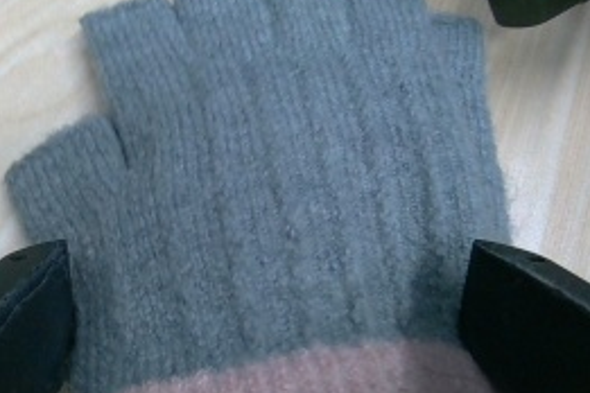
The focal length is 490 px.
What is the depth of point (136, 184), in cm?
10.1
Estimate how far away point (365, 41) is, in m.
0.121
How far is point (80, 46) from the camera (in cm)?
13.8
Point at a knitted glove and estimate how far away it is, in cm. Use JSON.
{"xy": [272, 208], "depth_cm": 9.7}
